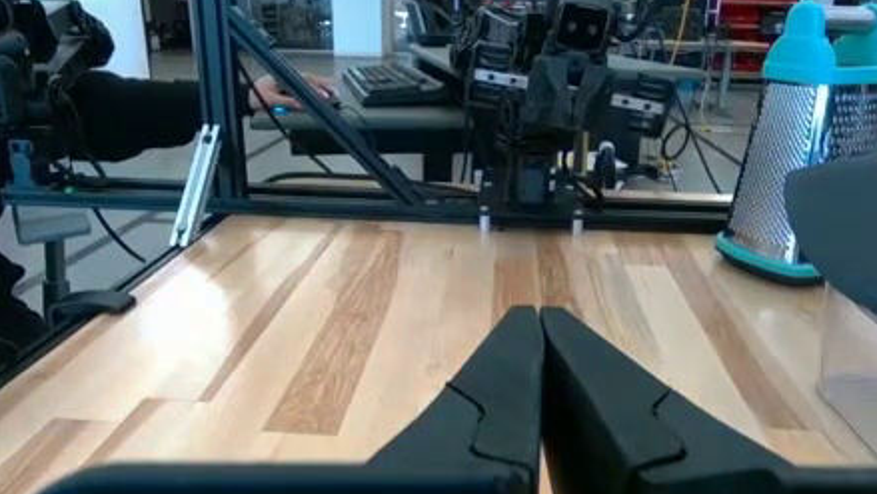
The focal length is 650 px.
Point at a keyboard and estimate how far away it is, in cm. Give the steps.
Pixel: (390, 87)
Endpoints: (350, 86), (440, 82)
Apparent span = sqrt((440 - 350)^2 + (86 - 82)^2) = 90 px
True span: about 16.9 cm
Depth = focal length * true span / apparent span = 650 * 16.9 / 90 = 122.1 cm
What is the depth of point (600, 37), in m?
0.573
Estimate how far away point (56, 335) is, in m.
0.496
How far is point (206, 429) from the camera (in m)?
0.394
